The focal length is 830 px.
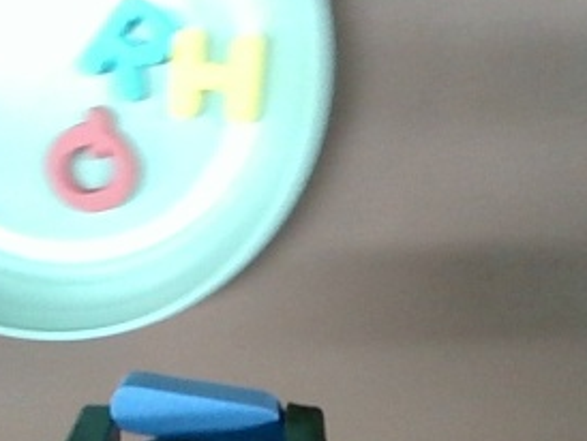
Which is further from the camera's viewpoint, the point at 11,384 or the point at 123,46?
the point at 11,384

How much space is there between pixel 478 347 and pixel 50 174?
170 millimetres

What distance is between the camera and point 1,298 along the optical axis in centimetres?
30.5

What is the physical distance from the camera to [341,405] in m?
0.32

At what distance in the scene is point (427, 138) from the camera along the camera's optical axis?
296 mm

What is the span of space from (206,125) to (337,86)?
4.8cm

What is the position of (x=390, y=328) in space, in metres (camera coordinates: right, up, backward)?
(0.036, -0.040, -0.314)

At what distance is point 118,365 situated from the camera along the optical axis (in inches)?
12.84

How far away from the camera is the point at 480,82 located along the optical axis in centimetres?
28.9

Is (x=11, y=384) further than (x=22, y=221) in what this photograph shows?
Yes

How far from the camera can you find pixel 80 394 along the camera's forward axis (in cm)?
33.1

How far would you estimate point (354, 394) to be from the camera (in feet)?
1.06

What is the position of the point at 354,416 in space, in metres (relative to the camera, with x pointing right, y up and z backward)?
(0.023, -0.074, -0.324)

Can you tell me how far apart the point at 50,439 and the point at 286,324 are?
109 millimetres

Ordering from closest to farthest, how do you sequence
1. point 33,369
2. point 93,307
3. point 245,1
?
point 245,1
point 93,307
point 33,369

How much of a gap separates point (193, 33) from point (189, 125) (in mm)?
33

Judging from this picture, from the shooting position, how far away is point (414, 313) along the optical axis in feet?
1.02

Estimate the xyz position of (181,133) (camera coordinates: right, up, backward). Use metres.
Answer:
(-0.041, 0.031, -0.296)

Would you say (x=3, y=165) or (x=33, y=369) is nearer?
(x=3, y=165)

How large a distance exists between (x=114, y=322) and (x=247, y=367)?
0.06 meters

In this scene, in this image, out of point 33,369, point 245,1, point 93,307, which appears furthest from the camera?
point 33,369

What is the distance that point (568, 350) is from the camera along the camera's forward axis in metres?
0.31

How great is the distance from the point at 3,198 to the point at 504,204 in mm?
184
